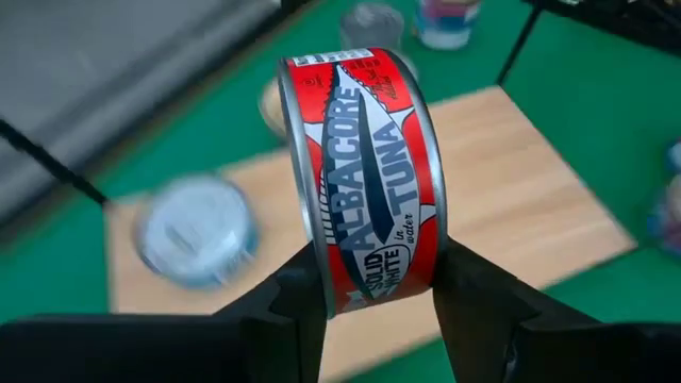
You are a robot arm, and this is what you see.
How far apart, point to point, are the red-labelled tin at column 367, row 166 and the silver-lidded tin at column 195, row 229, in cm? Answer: 21.6cm
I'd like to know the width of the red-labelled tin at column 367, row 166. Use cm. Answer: 3.5cm
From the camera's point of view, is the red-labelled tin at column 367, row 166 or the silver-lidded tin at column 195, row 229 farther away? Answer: the silver-lidded tin
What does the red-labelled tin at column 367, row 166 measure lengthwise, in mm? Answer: 69mm
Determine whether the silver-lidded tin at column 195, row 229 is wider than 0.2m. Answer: no
